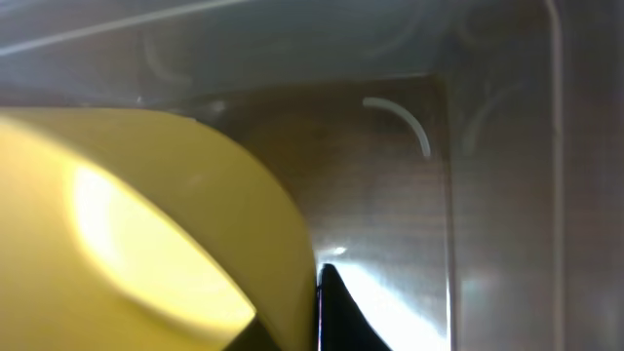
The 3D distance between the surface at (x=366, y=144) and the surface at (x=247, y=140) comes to six centimetres.
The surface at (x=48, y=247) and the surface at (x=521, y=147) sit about twenty centimetres from each other.
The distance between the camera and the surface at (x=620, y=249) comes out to thirteen centimetres.
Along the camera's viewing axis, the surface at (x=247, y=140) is seventeen centimetres out.
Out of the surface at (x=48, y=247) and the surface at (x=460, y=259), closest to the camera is the surface at (x=48, y=247).
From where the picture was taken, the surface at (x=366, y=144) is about fifteen centimetres away.
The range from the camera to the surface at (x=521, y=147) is fourteen centimetres.
